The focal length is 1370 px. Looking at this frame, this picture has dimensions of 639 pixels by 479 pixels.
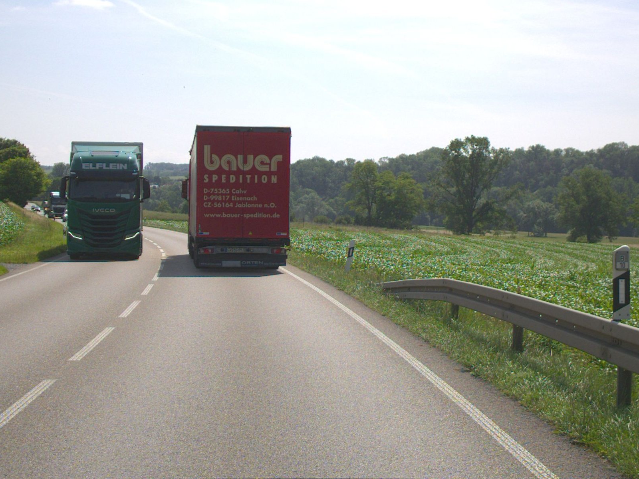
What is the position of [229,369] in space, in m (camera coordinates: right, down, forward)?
(-0.88, 1.27, 13.41)

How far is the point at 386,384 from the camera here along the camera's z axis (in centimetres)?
1237

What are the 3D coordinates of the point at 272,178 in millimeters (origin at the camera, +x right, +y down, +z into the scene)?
(-1234, -1590, 36000)

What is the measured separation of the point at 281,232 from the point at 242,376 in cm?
2320

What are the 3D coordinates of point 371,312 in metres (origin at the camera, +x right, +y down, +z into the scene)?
(0.81, 1.14, 21.38)

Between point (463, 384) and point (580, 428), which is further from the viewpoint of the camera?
point (463, 384)

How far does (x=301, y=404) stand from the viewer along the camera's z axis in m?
11.0

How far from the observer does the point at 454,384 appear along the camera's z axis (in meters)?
12.4

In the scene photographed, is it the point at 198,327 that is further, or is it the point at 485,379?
the point at 198,327

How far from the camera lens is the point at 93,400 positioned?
11.2 meters

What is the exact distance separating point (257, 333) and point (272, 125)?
18833 mm

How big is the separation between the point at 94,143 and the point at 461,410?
1591 inches

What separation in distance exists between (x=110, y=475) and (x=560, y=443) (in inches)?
124

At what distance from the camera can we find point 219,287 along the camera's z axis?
28.4 m

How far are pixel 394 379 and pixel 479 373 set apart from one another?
950 mm

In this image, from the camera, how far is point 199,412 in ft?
34.8

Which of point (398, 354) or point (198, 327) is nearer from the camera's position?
point (398, 354)

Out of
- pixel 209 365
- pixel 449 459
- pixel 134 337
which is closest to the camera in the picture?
pixel 449 459

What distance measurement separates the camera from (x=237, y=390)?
39.2 feet

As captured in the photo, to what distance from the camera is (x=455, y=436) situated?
9636 millimetres

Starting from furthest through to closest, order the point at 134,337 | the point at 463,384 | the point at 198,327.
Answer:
1. the point at 198,327
2. the point at 134,337
3. the point at 463,384

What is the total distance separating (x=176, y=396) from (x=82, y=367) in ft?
7.94

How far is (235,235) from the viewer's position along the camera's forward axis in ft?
118
